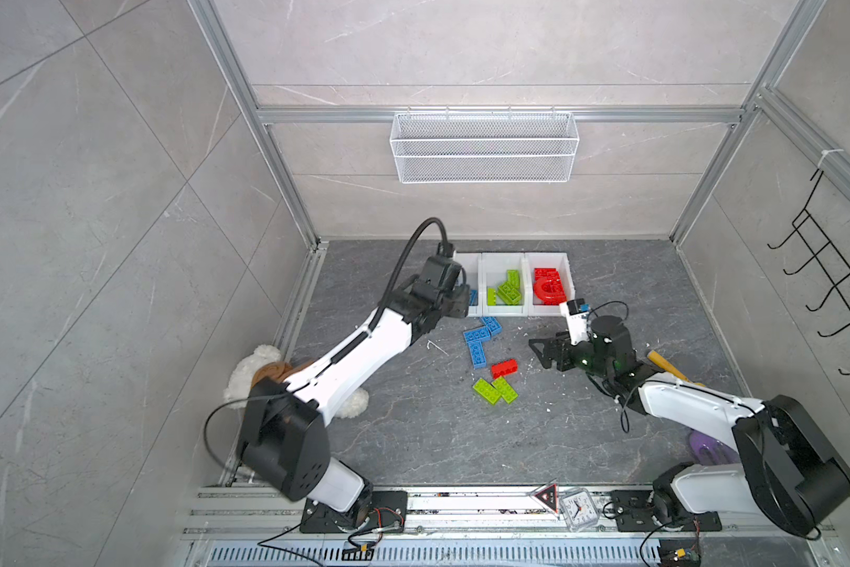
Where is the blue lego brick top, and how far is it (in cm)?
(494, 326), 100.6 cm
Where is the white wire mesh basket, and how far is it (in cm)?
(543, 152), 89.9 cm
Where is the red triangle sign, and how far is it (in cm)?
(551, 493), 76.9 cm
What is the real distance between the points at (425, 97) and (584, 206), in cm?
56.7
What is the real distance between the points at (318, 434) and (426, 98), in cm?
77.4
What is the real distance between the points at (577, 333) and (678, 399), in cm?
25.2
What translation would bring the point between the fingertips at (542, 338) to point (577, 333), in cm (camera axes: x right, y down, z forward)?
5.7, -2.8, -8.9
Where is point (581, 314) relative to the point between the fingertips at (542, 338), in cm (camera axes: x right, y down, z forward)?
6.4, -6.7, -9.7
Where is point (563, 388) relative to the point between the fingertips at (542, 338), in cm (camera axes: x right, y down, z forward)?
5.4, 12.3, 3.1
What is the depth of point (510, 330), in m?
1.02
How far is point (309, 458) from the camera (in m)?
0.43
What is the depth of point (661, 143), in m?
1.01
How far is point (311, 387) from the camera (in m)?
0.45
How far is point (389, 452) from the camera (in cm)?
82.7
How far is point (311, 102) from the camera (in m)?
0.93
